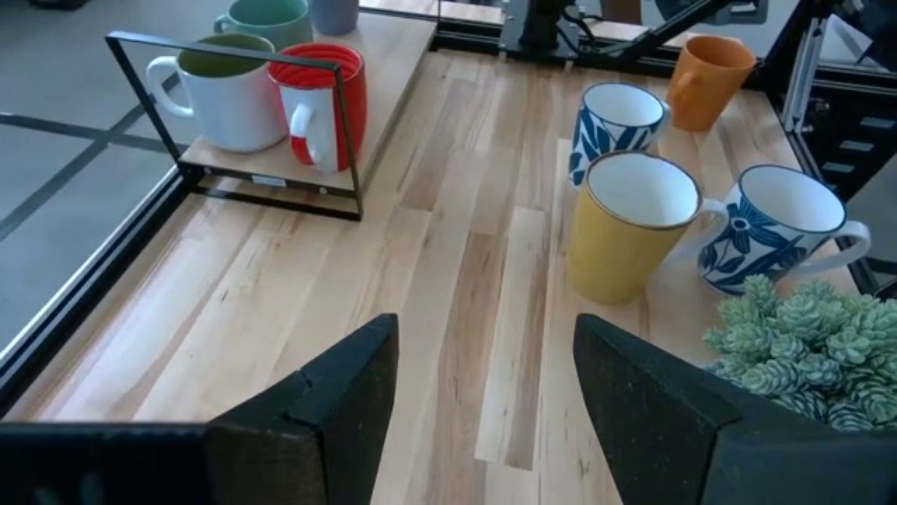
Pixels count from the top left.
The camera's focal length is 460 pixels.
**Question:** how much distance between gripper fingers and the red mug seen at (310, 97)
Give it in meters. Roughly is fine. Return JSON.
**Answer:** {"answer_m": 0.34}

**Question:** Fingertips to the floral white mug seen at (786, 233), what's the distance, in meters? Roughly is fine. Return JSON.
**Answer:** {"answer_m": 0.37}

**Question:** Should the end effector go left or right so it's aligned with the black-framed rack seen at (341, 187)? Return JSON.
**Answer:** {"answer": "left"}

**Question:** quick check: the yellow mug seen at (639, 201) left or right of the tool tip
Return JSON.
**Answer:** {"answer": "right"}

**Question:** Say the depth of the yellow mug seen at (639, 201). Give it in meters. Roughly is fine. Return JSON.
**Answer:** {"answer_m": 0.41}

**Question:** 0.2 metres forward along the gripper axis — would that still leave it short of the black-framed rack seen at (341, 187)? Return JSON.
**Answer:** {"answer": true}

